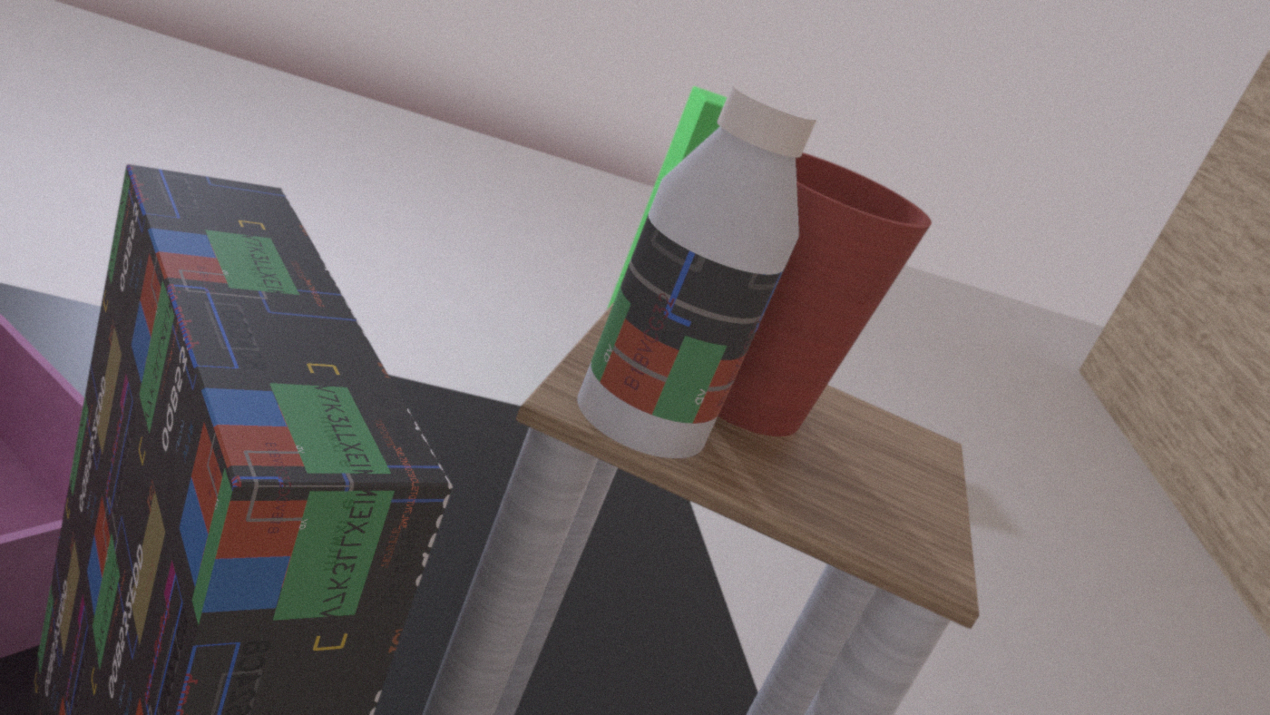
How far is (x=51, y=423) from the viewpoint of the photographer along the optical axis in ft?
2.103

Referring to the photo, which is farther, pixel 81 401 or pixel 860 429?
pixel 81 401

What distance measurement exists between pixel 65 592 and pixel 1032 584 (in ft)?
9.564

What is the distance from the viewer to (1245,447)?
3671 mm

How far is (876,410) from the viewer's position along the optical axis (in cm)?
50.0

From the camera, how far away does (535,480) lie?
394mm

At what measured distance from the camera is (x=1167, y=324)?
4460 mm

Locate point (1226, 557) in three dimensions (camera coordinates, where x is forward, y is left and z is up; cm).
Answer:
(355.2, -192.1, -64.9)

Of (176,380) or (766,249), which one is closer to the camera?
(176,380)

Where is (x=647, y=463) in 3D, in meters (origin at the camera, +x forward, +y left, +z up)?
(0.380, -0.004, -0.037)

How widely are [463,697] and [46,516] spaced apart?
0.342m

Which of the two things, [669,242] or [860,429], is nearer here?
[669,242]

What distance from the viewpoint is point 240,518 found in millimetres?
263

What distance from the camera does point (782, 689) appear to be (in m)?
0.536

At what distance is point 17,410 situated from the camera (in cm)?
66.3

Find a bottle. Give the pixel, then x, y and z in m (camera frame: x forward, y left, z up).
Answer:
(699, 279), at (0.357, -0.021, 0.025)

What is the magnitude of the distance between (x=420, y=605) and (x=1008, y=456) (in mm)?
3406

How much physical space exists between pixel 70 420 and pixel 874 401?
336.5 centimetres
